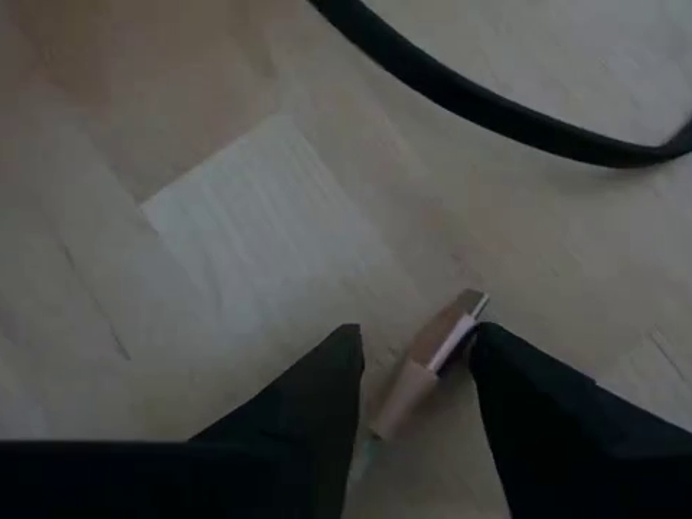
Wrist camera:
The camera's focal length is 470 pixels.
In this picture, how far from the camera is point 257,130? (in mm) about 109 mm
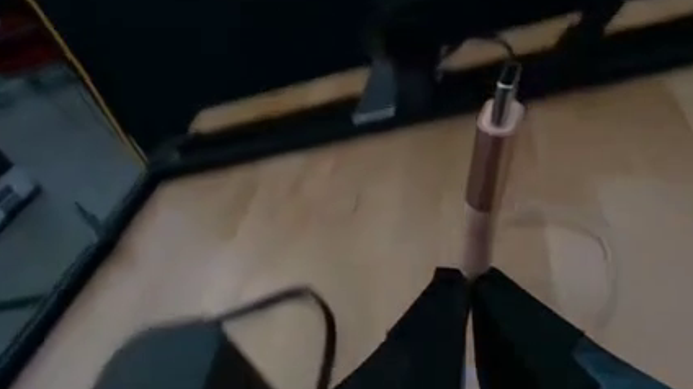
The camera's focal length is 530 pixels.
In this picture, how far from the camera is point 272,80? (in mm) about 1254 mm
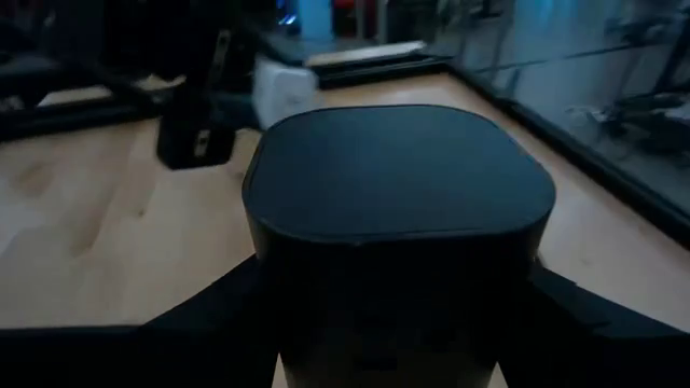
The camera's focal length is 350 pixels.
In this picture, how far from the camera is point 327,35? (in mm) about 3544 mm
